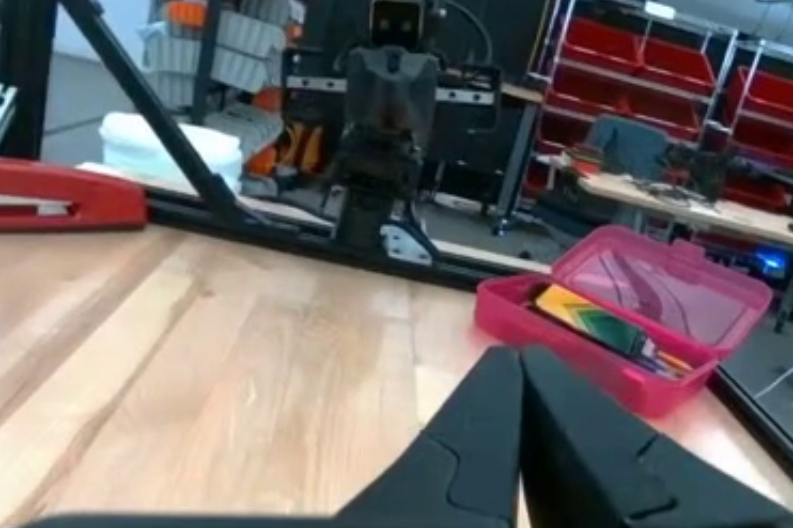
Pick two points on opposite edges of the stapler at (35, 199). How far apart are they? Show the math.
Physical span ≈ 6.1 cm
Endpoints: (35, 161), (35, 229)
Apparent span = 229 − 161 = 68 px
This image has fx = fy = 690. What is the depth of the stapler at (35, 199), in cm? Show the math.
Distance from the camera = focal length × physical span / apparent span = 690 × 6.1 / 68 = 61.9 cm
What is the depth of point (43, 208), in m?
0.63
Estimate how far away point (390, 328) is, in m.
0.62
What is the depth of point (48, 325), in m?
0.48
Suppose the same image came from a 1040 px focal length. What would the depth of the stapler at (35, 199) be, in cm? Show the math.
Distance from the camera = focal length × physical span / apparent span = 1040 × 6.1 / 68 = 93.3 cm
